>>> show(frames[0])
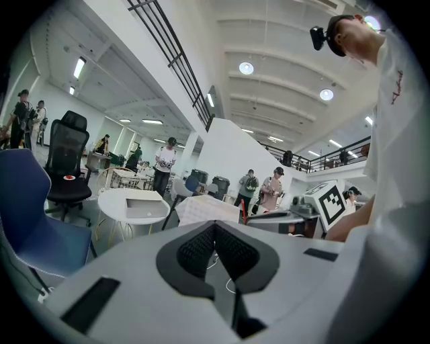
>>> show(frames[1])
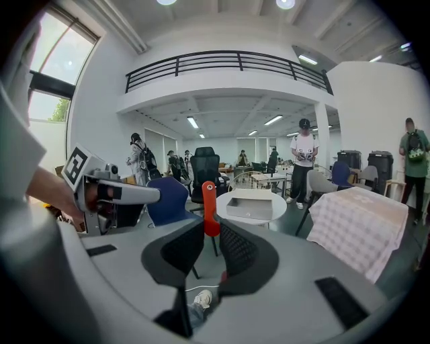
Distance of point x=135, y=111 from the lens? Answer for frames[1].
2.45 meters
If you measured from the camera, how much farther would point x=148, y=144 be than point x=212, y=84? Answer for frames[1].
1.77 meters
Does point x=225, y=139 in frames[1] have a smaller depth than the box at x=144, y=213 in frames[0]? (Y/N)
N
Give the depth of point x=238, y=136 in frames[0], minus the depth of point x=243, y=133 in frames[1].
-0.88 meters
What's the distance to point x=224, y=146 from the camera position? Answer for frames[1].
5.15 meters
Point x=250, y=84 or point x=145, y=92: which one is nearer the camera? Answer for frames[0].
point x=145, y=92
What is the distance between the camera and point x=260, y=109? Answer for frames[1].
2.89 meters
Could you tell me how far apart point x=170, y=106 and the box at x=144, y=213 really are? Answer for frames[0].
3.36 meters
